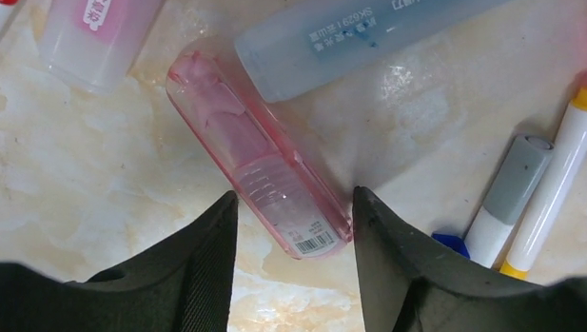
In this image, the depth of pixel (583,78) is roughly 4.9 inches.
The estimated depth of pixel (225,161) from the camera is 5.0 inches.
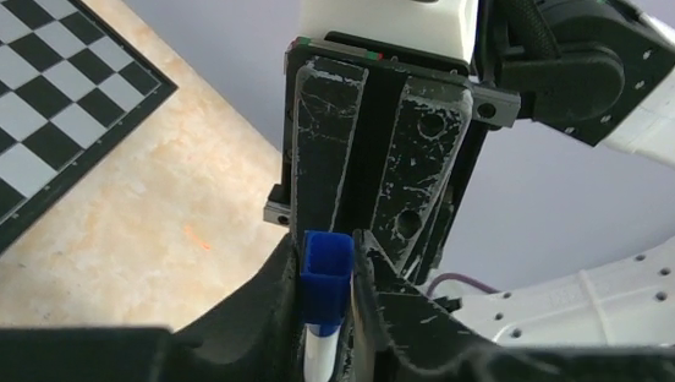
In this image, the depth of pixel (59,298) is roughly 14.9 inches.
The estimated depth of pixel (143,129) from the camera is 20.8 inches.
